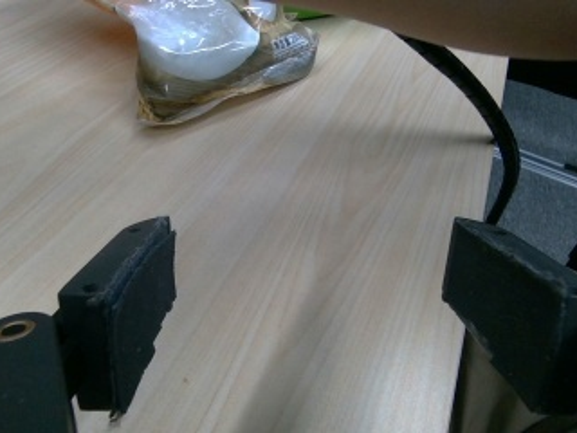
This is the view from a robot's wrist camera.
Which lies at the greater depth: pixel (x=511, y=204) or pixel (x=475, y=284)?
I'd go with pixel (x=511, y=204).
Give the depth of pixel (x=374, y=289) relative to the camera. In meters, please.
It's 0.186 metres away.
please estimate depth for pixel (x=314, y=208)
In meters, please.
0.211 metres from the camera.
